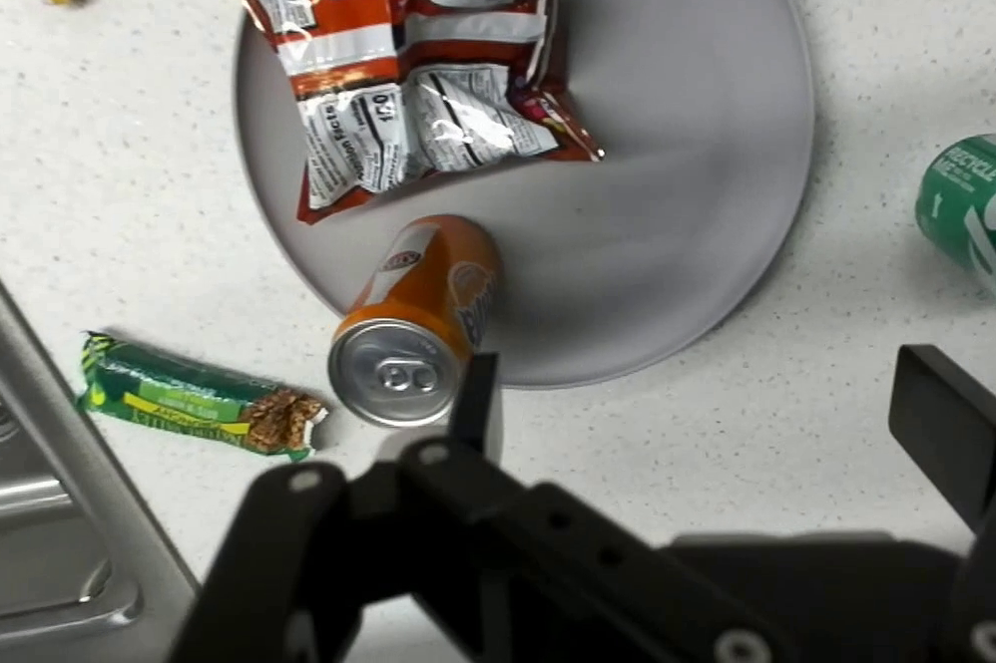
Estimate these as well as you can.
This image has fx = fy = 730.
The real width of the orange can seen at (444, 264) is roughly 5.2 cm.
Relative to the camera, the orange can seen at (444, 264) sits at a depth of 31.7 cm.
